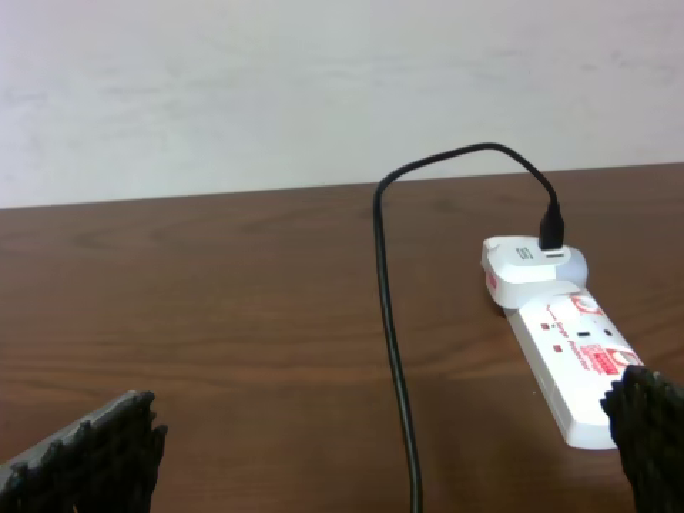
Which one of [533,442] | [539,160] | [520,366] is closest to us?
[533,442]

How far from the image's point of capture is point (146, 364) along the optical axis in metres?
0.360

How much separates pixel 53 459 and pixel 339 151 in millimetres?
557

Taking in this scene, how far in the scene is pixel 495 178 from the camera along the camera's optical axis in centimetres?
60.5

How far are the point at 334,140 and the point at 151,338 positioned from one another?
1.098 ft

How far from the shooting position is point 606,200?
1.743 ft

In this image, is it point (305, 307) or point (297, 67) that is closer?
point (305, 307)

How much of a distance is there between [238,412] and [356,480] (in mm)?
95

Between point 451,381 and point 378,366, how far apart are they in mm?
53

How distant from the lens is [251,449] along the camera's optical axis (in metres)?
0.286

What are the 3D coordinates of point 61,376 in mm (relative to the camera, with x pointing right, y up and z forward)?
(-210, -90, 357)

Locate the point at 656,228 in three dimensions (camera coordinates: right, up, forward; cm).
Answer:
(32.9, 2.9, 46.5)

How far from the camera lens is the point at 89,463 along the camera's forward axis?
0.081 meters

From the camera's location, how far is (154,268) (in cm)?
48.1

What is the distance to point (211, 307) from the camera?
16.38 inches

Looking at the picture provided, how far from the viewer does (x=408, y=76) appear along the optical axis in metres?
0.552

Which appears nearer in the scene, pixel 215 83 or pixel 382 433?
pixel 382 433
